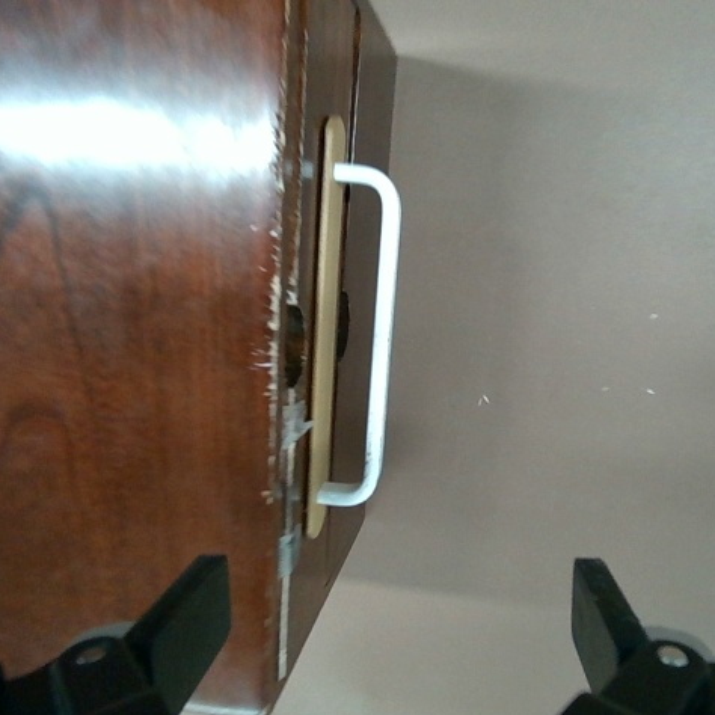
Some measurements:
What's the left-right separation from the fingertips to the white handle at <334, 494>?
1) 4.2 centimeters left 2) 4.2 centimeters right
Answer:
1
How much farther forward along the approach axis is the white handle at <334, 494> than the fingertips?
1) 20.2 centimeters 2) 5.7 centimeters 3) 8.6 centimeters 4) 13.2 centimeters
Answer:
4
